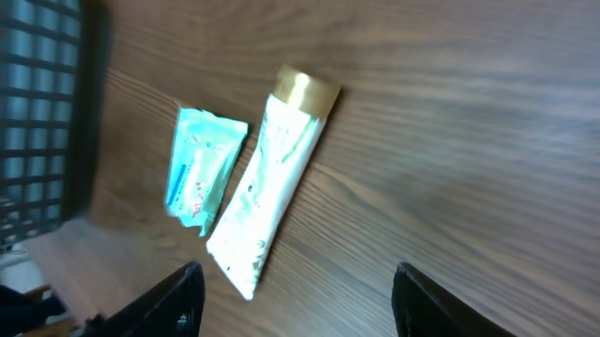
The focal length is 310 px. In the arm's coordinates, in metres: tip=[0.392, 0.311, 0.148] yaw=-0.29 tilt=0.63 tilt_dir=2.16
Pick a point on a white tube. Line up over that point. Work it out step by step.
White tube: pixel (301, 101)
Spot straight below the gripper: (398, 205)
Offset right in the image: about -0.060 m
Offset up in the image: about 0.076 m
Image right, in the arm's axes = (cos(yaw), sin(yaw)) = (cos(-0.29), sin(-0.29)) = (0.958, -0.286)
Image up, in the arm's axes = (-sin(yaw), cos(yaw)) = (0.286, 0.958)
Move = offset right * image right + offset up * image up = -0.060 * (0.958, -0.286) + 0.076 * (0.286, 0.958) = (-0.036, 0.090) m
Goal = tip + move = (0.392, 0.311) + (-0.036, 0.090) = (0.356, 0.401) m
Distance to move = sqrt((-0.036)^2 + 0.090^2) = 0.097 m
Lined up before moving (within 0.02 m)? 0.097 >= 0.02, so no
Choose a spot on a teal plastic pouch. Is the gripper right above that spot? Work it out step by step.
Teal plastic pouch: pixel (209, 135)
Spot straight below the gripper: (398, 205)
Offset right in the image: about -0.173 m
Offset up in the image: about 0.057 m
Image right, in the arm's axes = (cos(yaw), sin(yaw)) = (cos(-0.29), sin(-0.29)) = (0.958, -0.286)
Image up, in the arm's axes = (-sin(yaw), cos(yaw)) = (0.286, 0.958)
Move = offset right * image right + offset up * image up = -0.173 * (0.958, -0.286) + 0.057 * (0.286, 0.958) = (-0.149, 0.104) m
Goal = tip + move = (0.392, 0.311) + (-0.149, 0.104) = (0.243, 0.415) m
Distance to move = sqrt((-0.149)^2 + 0.104^2) = 0.182 m
Lined up (within 0.02 m)? 0.182 >= 0.02, so no
